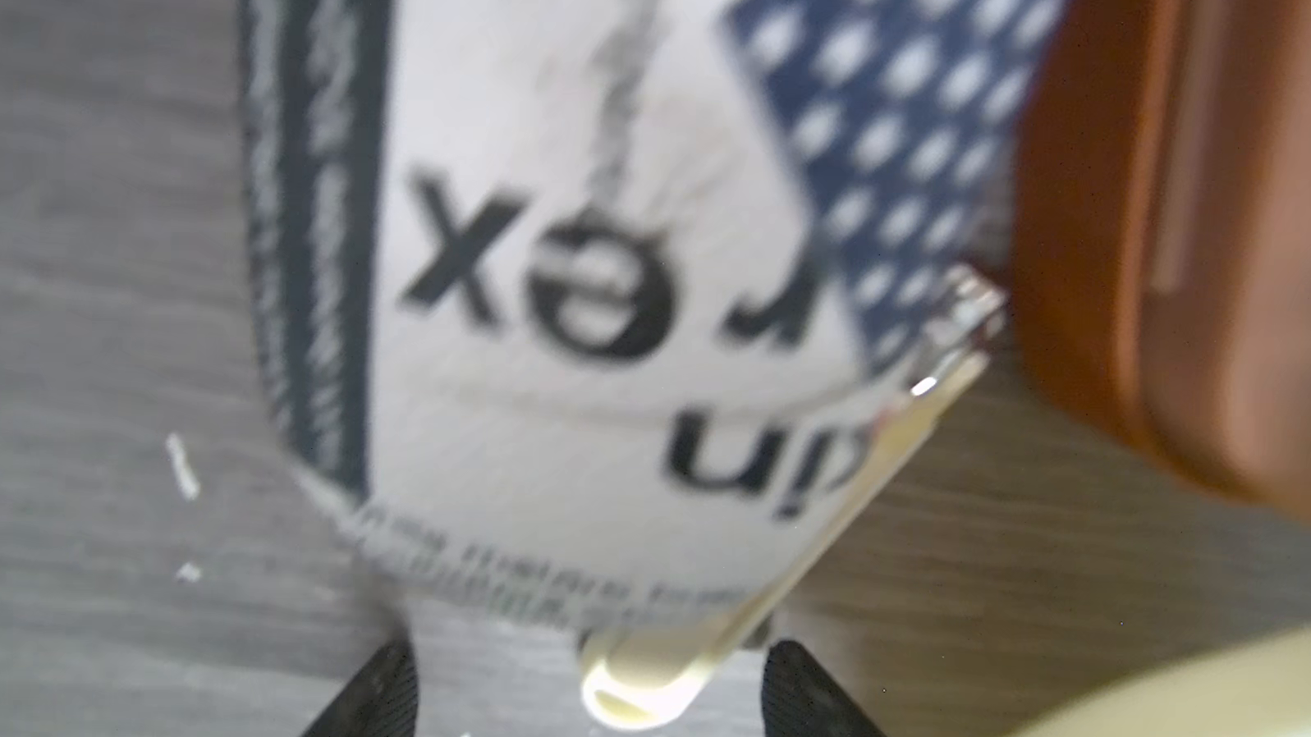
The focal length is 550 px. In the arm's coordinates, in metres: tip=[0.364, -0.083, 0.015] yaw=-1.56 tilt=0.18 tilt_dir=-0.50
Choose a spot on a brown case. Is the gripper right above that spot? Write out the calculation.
Brown case: pixel (1185, 135)
Going straight down, the gripper lands at: (577, 677)
Offset right in the image ≈ 0.061 m
Offset up in the image ≈ 0.080 m
Image right, in the arm's axes = (cos(yaw), sin(yaw)) = (cos(-1.56), sin(-1.56)) = (0.011, -1.000)
Image up, in the arm's axes = (-sin(yaw), cos(yaw)) = (1.000, 0.011)
Move = offset right × image right + offset up × image up = 0.061 × (0.011, -1.000) + 0.080 × (1.000, 0.011) = (0.081, -0.060) m
New position = tip + move = (0.364, -0.083) + (0.081, -0.060) = (0.445, -0.143) m
Distance to move = √(0.081² + (-0.060)²) = 0.101 m
Lined up (within 0.02 m)? 0.101 ≥ 0.02, so no
